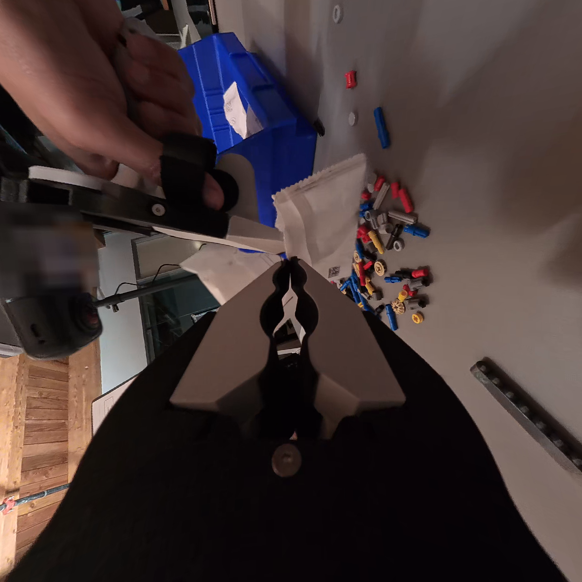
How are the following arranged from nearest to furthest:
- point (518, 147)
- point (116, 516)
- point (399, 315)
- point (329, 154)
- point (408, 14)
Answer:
1. point (116, 516)
2. point (518, 147)
3. point (408, 14)
4. point (399, 315)
5. point (329, 154)

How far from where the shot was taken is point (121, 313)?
4.112 m

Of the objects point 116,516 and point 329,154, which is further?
point 329,154

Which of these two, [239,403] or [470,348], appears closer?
[239,403]

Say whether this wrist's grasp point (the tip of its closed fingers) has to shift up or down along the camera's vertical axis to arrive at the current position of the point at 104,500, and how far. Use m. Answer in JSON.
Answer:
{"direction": "down", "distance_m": 0.055}

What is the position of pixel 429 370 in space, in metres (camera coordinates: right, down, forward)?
(0.042, 0.024, 0.073)

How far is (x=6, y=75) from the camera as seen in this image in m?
0.104

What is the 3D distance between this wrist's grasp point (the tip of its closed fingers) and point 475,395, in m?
0.142

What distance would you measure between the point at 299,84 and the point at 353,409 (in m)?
0.294

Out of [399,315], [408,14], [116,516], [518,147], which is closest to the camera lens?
[116,516]

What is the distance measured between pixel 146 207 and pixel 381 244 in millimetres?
164

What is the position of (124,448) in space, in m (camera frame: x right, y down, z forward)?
(-0.038, 0.036, 0.055)

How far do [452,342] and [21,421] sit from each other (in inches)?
142.28

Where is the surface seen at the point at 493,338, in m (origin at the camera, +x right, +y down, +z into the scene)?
(0.109, 0.025, 0.132)

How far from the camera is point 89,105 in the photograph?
4.35 inches

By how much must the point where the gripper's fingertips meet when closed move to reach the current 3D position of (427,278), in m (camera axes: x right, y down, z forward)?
(0.091, 0.006, 0.010)

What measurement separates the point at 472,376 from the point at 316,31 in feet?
0.905

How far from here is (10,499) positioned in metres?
1.855

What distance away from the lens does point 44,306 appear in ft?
0.430

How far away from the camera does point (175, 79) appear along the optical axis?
0.140 meters

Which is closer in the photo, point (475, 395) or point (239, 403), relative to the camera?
point (239, 403)

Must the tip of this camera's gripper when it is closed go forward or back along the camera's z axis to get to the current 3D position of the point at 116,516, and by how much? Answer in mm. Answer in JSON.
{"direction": "back", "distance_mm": 110}

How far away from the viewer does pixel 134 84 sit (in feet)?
0.421

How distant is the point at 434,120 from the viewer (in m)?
0.125

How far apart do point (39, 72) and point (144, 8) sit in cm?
382.1

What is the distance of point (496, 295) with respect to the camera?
4.84 inches

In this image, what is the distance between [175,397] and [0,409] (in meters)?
3.626
